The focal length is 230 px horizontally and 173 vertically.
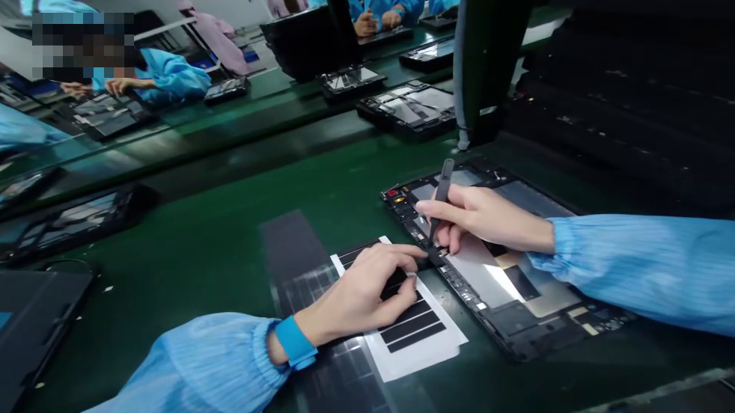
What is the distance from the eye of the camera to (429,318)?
200 mm

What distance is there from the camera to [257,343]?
0.592 feet

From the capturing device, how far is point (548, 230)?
170 millimetres

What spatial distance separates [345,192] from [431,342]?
0.27 metres

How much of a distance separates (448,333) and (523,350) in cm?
5.3

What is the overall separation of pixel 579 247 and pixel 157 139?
125.0cm

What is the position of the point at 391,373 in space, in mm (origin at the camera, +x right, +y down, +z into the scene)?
(20, 179, 177)

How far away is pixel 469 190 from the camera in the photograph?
0.676ft

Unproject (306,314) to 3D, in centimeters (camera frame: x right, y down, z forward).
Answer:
(-5.5, 12.8, 20.0)

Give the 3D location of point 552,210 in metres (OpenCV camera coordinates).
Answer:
(0.184, 0.005, 0.230)

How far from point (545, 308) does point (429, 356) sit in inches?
4.11

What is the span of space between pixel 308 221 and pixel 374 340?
20.9 centimetres

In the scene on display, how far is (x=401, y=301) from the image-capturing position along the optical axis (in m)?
0.19

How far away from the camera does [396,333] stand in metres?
0.20

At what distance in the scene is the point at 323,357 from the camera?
20.2 centimetres

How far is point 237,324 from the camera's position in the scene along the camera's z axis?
0.654ft

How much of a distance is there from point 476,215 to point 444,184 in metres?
0.06

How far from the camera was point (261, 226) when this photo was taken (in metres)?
0.34
